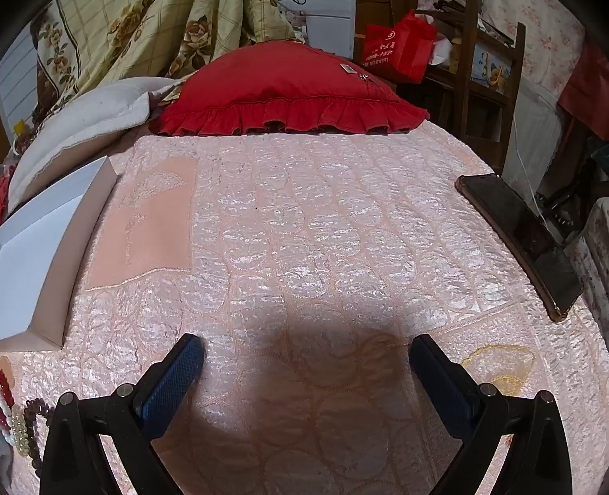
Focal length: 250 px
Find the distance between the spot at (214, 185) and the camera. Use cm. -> Roughly 18.9 cm.
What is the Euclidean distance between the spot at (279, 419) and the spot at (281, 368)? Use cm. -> Roughly 2.4 cm.
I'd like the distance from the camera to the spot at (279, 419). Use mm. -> Roughly 85 mm.
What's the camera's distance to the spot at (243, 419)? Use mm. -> Roughly 84 mm.
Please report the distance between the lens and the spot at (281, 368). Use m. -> Roughly 0.101 m.
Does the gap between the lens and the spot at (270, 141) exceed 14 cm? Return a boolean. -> True
